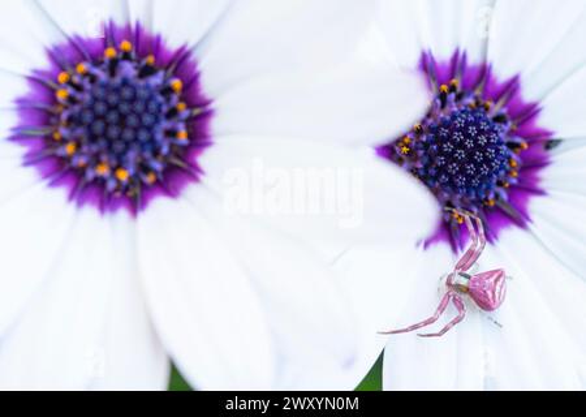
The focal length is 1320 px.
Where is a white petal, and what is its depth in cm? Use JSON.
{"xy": [318, 190], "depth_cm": 13.1}
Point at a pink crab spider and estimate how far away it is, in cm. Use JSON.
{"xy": [466, 283], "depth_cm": 14.6}
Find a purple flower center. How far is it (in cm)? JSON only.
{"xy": [117, 119], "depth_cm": 13.5}
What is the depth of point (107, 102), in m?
0.135
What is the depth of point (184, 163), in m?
0.139
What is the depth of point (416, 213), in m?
0.127
